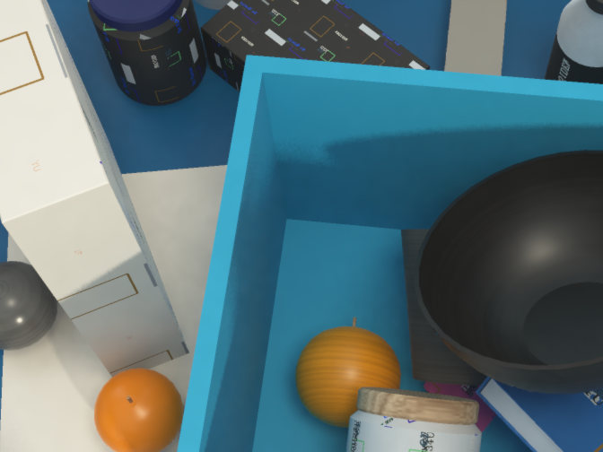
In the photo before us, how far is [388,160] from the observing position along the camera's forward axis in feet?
2.59

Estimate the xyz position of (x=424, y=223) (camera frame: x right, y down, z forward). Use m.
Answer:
(0.096, -0.002, 0.876)

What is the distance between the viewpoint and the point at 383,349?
787mm

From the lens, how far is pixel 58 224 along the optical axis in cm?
61.9

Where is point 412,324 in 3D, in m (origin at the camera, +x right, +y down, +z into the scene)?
(0.077, 0.068, 0.787)

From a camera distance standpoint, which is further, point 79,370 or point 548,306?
point 79,370

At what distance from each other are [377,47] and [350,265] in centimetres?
17.4

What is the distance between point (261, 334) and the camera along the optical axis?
81.6cm

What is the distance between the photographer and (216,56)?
3.060 ft

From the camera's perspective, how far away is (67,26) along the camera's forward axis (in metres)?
0.99

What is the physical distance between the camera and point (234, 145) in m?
0.68

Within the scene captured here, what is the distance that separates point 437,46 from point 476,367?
392 mm

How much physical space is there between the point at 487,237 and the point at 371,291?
0.474ft

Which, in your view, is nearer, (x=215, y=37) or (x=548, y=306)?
(x=548, y=306)

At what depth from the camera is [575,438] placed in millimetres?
708

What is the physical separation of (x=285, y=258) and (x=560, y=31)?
27.2 centimetres
